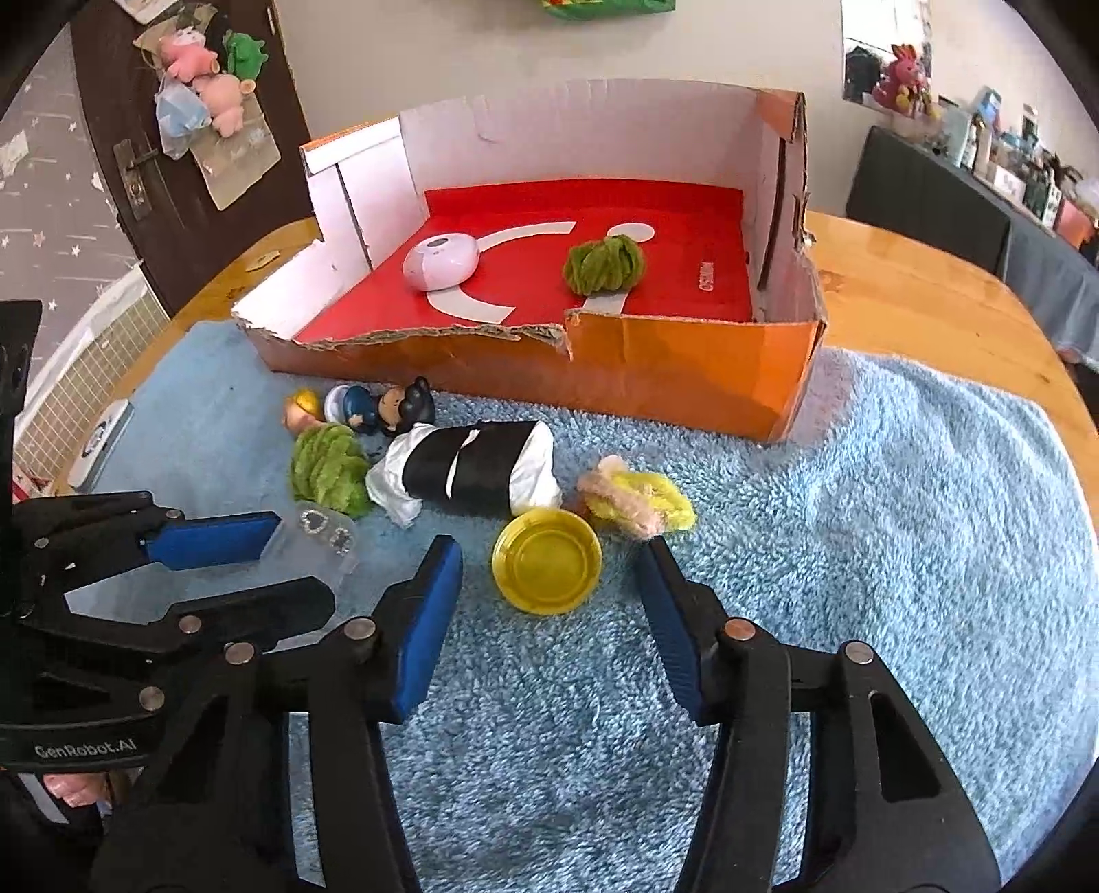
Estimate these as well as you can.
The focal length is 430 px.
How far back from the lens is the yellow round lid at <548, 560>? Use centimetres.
The depth is 11.6 centimetres.
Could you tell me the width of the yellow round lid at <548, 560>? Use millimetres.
Best guess: 31 millimetres.
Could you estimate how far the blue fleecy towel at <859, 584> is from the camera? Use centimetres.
The depth is 10.0 centimetres.
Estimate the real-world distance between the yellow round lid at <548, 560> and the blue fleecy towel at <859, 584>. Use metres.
It comes to 0.099 metres.
